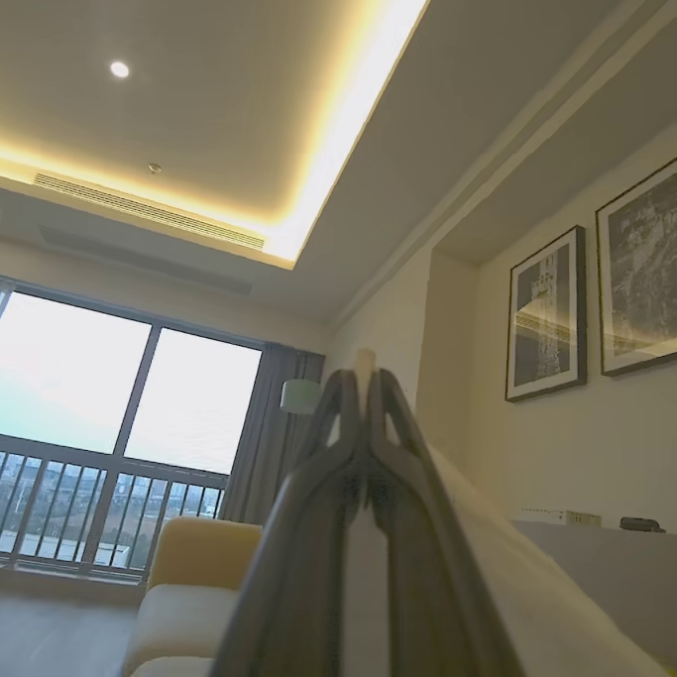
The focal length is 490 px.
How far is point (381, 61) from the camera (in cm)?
196.3
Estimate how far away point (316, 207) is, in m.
2.812
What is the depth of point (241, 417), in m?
3.972
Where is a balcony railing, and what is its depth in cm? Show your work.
Location: (34, 495)
Endpoints: (65, 568), (86, 450)
Span in the image = sqrt((86 - 65)^2 + (568 - 450)^2) = 120 px
Actual span: about 82.2 cm
Distance from the camera = focal length * actual span / span in the image = 490 * 82.2 / 120 = 335.6 cm
